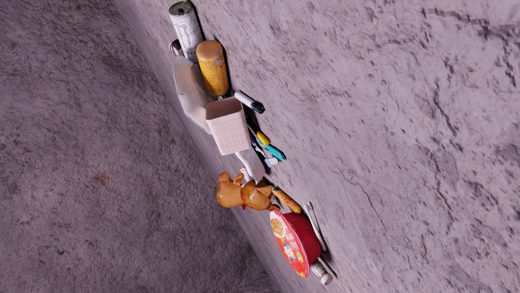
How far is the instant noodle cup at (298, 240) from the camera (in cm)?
99.5
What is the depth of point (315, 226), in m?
0.895
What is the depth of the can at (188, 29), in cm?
90.0
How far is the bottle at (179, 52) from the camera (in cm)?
117.9
